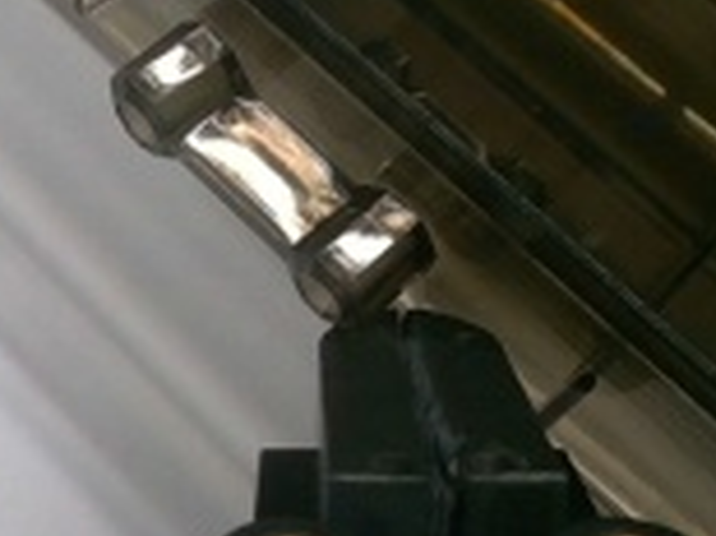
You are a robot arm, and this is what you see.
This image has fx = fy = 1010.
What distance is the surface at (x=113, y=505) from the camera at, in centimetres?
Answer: 13.0
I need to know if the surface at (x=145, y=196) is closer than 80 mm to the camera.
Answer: nope
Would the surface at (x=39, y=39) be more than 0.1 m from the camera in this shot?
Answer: yep
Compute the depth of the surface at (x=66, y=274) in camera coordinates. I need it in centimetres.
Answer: 14.3
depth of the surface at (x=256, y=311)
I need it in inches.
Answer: 5.7
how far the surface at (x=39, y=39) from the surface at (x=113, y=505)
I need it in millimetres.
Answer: 76
